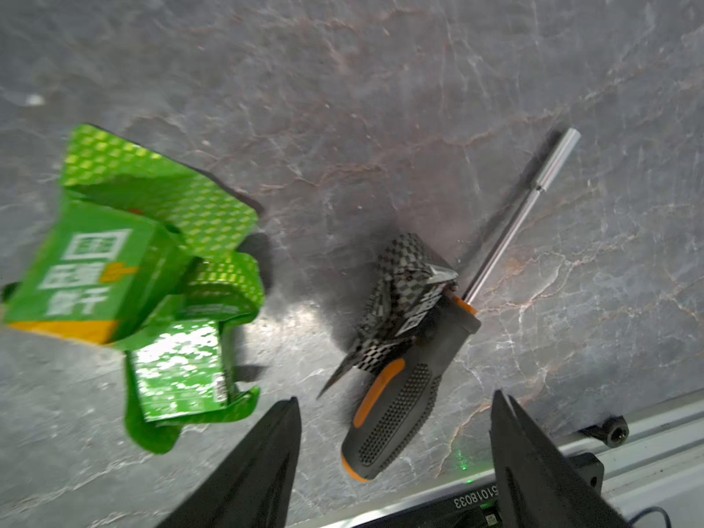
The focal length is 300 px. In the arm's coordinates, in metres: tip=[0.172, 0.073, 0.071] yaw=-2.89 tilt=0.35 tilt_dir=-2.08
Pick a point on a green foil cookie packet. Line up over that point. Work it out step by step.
Green foil cookie packet: at (141, 281)
Where the gripper would land: (368, 349)
Offset right in the picture ≈ -0.080 m
Offset up in the picture ≈ 0.040 m
Picture right, in the arm's axes = (cos(yaw), sin(yaw)) = (cos(-2.89), sin(-2.89)) = (-0.969, -0.249)
Picture up, in the arm's axes = (-sin(yaw), cos(yaw)) = (0.249, -0.969)
Move = offset right × picture right + offset up × picture up = -0.080 × (-0.969, -0.249) + 0.040 × (0.249, -0.969) = (0.087, -0.019) m
New position = tip + move = (0.172, 0.073) + (0.087, -0.019) = (0.259, 0.054) m
Length of the move = √(0.087² + (-0.019)²) = 0.089 m
Lined up before moving (within 0.02 m)? 0.089 ≥ 0.02, so no
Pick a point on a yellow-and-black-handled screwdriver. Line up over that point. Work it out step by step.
Yellow-and-black-handled screwdriver: at (399, 402)
Where the gripper would land: (368, 349)
Offset right in the picture ≈ 0.014 m
Offset up in the picture ≈ -0.023 m
Picture right, in the arm's axes = (cos(yaw), sin(yaw)) = (cos(-2.89), sin(-2.89)) = (-0.969, -0.249)
Picture up, in the arm's axes = (-sin(yaw), cos(yaw)) = (0.249, -0.969)
Move = offset right × picture right + offset up × picture up = 0.014 × (-0.969, -0.249) + (-0.023) × (0.249, -0.969) = (-0.019, 0.019) m
New position = tip + move = (0.172, 0.073) + (-0.019, 0.019) = (0.153, 0.092) m
Length of the move = √((-0.019)² + 0.019²) = 0.027 m
Lined up before moving (within 0.02 m)? 0.027 ≥ 0.02, so no
